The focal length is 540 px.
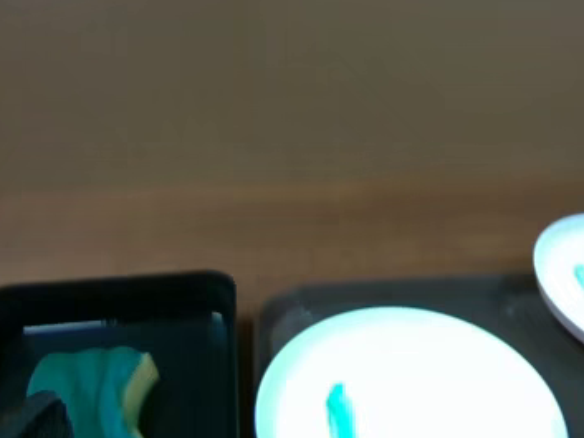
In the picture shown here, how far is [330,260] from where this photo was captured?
19.72 inches

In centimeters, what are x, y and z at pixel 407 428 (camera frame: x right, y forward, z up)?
(7.2, 32.5, -13.1)

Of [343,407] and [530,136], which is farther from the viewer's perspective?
[530,136]

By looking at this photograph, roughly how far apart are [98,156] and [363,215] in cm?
29.7

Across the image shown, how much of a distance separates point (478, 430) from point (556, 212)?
33.9cm

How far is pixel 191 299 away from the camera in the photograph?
0.418 metres

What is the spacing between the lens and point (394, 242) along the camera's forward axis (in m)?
0.525

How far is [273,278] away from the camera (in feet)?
1.565

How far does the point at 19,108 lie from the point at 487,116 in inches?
20.12

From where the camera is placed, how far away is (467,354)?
1.196 ft

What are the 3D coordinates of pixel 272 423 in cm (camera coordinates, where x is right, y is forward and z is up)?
(-1.1, 32.2, -12.3)

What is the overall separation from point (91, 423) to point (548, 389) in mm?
272

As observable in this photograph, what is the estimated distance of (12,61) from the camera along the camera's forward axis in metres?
0.555

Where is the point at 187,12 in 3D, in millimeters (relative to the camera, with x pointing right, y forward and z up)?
(-101, 542, 203)

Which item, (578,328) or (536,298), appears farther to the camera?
(536,298)

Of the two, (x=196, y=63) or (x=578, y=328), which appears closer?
(x=578, y=328)

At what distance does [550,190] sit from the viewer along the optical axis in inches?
24.28

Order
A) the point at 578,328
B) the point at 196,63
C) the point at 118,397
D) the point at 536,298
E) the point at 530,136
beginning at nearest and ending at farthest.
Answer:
1. the point at 118,397
2. the point at 578,328
3. the point at 536,298
4. the point at 196,63
5. the point at 530,136

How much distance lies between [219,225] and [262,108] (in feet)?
0.456

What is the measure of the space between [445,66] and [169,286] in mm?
383

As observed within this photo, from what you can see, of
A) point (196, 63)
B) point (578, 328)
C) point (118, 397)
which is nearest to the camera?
point (118, 397)

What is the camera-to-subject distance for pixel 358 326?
386mm

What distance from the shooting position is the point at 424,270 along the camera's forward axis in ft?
1.577
